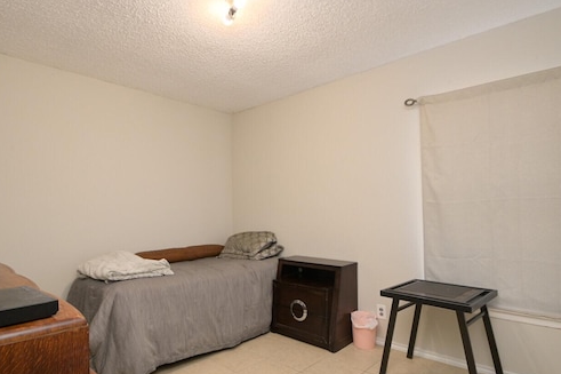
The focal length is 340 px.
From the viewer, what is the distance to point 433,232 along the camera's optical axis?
100 inches

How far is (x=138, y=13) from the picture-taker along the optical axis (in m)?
2.02

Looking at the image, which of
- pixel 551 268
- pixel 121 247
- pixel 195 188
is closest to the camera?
pixel 551 268

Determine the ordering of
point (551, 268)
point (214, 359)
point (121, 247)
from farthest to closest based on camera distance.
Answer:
point (121, 247) → point (214, 359) → point (551, 268)

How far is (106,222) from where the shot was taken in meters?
2.96

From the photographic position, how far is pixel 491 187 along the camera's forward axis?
7.64 ft

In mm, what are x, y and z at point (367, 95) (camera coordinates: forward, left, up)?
(2997, -740, 782)

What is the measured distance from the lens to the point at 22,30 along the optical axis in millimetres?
2157

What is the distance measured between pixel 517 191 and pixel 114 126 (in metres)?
3.21

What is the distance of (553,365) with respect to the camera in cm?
210

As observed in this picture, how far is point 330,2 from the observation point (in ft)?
6.61

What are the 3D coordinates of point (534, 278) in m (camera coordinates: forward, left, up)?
(2.16, -1.57, -0.57)

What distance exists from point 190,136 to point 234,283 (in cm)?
176

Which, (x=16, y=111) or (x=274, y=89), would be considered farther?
(x=274, y=89)

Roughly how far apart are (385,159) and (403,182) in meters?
0.25

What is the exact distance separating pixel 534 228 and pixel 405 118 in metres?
1.16

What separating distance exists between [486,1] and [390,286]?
204 centimetres

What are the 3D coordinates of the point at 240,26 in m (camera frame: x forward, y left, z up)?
(2.23, 0.27, 1.03)

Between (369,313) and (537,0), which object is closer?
(537,0)

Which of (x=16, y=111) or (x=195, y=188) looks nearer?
(x=16, y=111)

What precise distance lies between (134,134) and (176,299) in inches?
66.4

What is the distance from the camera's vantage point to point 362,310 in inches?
116

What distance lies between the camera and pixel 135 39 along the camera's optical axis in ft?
7.59
